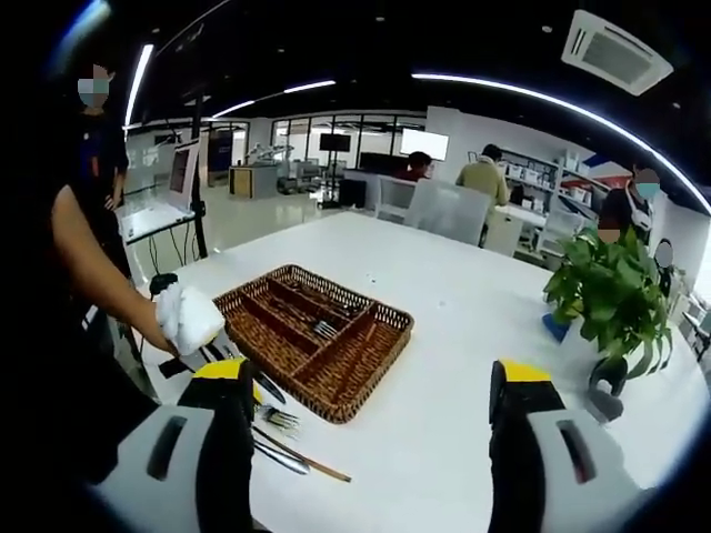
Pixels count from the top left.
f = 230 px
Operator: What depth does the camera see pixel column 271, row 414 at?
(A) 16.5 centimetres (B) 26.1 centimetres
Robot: (B) 26.1 centimetres
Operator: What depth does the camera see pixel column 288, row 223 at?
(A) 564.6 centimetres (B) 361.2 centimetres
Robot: (B) 361.2 centimetres
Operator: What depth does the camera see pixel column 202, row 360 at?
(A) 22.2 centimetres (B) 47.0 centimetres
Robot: (A) 22.2 centimetres
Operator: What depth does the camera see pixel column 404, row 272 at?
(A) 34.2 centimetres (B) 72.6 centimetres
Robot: (B) 72.6 centimetres
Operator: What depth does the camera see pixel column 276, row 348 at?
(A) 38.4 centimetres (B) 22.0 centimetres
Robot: (A) 38.4 centimetres
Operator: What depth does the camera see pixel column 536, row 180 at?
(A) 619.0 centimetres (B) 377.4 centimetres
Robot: (B) 377.4 centimetres
